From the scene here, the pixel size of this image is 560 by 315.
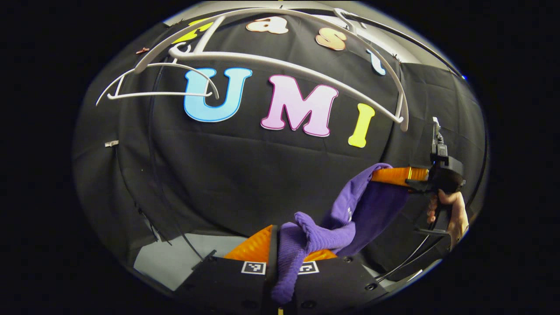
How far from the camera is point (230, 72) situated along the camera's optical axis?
473 mm

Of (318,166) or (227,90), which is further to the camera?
(318,166)

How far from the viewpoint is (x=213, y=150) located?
581mm

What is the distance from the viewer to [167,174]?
597mm

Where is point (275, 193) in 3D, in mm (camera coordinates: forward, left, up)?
(722, 23, -198)

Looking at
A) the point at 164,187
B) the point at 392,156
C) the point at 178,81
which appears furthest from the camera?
the point at 392,156

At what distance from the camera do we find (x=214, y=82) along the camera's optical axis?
0.48 meters

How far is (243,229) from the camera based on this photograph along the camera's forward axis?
879 millimetres

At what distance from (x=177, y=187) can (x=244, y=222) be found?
501 mm

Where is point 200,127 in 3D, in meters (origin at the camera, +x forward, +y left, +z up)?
(0.532, 0.349, 0.162)

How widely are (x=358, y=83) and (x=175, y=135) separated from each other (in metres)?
0.99

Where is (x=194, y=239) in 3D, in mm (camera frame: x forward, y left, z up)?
(1008, 862, -910)

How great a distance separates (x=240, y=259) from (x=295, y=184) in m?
0.66

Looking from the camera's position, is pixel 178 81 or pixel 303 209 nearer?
pixel 178 81

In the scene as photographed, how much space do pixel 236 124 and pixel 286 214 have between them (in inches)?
25.65

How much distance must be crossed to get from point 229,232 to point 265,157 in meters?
0.94

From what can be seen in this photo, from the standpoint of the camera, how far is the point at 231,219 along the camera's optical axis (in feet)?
2.65

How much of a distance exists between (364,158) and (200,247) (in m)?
1.65

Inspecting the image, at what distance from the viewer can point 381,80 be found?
0.56 m

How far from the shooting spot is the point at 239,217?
2.615 feet

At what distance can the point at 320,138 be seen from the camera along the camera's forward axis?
2.071ft

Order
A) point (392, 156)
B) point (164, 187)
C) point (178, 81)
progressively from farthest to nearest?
point (392, 156) > point (164, 187) > point (178, 81)

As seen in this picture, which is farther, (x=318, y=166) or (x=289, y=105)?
(x=318, y=166)
